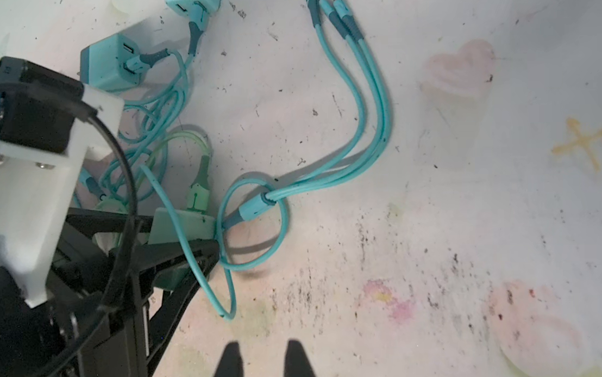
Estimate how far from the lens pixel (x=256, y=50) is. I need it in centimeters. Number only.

26.7

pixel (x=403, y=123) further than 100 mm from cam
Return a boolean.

True

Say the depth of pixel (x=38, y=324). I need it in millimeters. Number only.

136

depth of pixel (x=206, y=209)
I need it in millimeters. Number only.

257

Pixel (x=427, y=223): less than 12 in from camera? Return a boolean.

True

